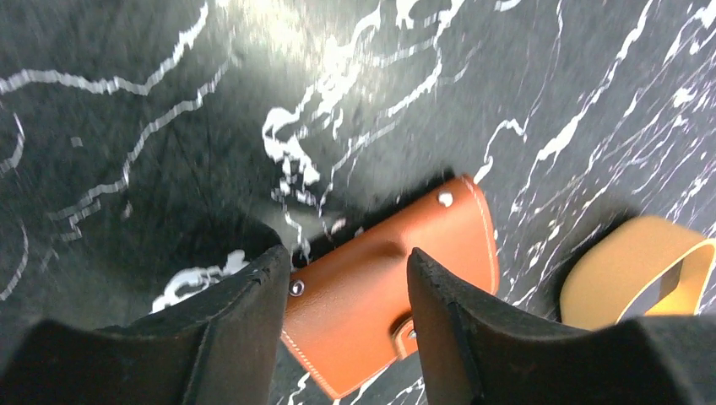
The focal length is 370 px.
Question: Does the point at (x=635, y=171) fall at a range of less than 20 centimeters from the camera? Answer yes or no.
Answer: no

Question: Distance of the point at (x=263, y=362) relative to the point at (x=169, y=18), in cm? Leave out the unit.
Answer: 9.9

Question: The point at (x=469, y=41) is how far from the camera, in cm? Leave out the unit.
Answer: 14.0

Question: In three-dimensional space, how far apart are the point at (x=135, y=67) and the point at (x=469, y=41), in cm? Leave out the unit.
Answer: 11.5

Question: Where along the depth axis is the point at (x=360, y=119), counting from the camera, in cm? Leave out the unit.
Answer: 13.6

